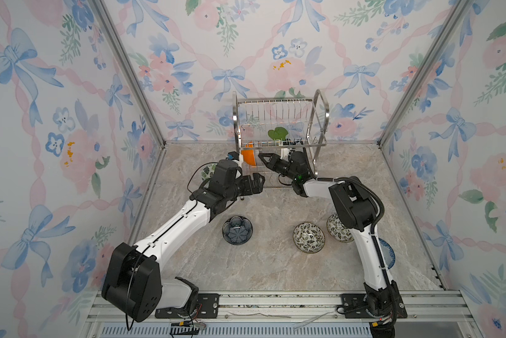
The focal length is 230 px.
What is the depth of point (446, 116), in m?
0.85
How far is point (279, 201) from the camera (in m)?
1.01
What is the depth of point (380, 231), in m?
0.92
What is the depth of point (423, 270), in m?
0.83
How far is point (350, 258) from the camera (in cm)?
85.8
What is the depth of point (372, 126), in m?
1.20
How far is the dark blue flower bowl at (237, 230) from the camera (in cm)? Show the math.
Real span: about 11.1 cm
Edge pixels: (237, 215), (237, 245)
Apparent span = 245 - 215 = 30 px
Depth = focal length * real span / apparent span = 230 * 11.1 / 30 = 85.1 cm
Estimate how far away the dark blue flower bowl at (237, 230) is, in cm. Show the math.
Real span: about 11.4 cm
Edge pixels: (222, 230), (252, 230)
Apparent span = 252 - 222 = 30 px
Depth = focal length * real span / apparent span = 230 * 11.4 / 30 = 87.4 cm
